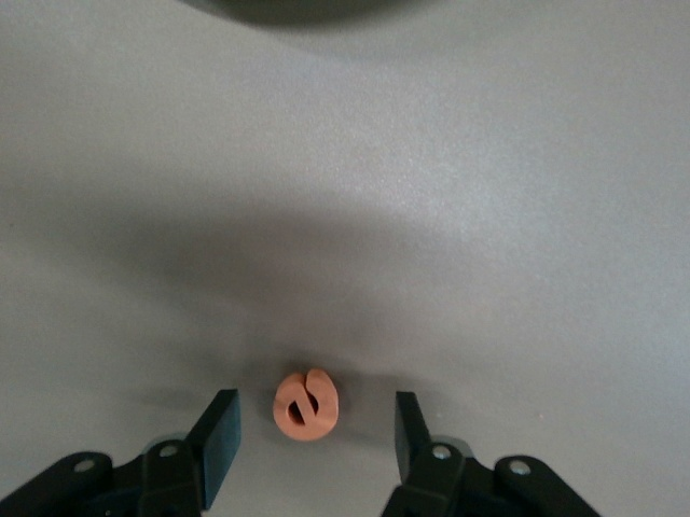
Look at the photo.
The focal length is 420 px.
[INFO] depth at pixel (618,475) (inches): 6.9
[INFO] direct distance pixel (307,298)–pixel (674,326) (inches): 5.8
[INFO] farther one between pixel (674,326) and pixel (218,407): pixel (674,326)
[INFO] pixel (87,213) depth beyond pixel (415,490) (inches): 2.6
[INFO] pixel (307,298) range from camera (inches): 6.4
